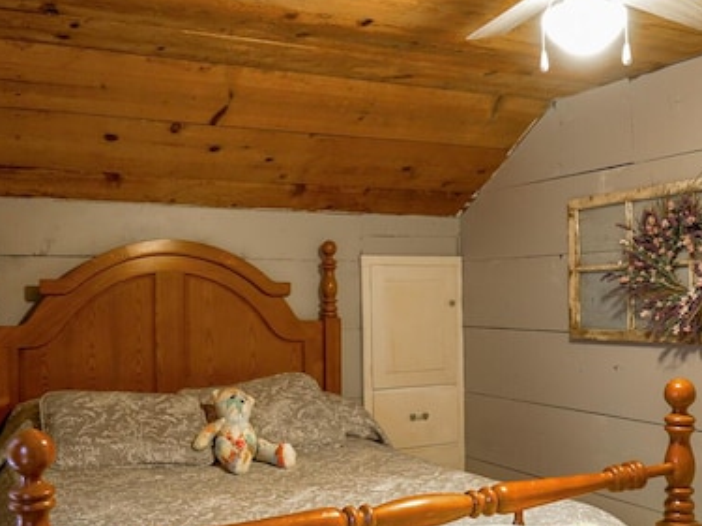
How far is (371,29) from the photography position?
2.73 meters

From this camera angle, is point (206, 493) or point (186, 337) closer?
point (206, 493)

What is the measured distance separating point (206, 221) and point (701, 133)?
2.09m

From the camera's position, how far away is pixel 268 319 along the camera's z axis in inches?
151

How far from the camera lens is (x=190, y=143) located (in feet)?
11.4

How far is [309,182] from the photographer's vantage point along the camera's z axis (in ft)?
12.6

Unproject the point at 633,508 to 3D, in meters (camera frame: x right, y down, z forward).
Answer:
(1.11, 0.97, 3.31)

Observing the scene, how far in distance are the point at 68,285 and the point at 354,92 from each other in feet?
4.63

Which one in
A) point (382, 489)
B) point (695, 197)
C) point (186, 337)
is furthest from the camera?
point (186, 337)

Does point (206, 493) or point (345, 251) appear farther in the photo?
point (345, 251)

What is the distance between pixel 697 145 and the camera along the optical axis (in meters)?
3.06

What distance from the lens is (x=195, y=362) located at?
369cm

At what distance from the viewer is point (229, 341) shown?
376 cm

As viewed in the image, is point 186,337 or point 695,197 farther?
point 186,337

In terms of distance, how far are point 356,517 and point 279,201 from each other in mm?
2479

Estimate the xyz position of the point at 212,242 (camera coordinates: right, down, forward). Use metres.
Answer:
(-0.63, -0.09, 3.83)

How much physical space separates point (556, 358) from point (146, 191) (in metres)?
1.93

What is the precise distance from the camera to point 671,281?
3.07m

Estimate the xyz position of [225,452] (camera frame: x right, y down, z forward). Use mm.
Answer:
(-440, 664, 2951)

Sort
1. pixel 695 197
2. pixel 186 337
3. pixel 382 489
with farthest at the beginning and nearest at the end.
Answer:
1. pixel 186 337
2. pixel 695 197
3. pixel 382 489

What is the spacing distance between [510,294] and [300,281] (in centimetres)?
100

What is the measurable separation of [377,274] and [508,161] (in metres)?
0.83

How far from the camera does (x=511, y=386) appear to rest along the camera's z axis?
396 cm
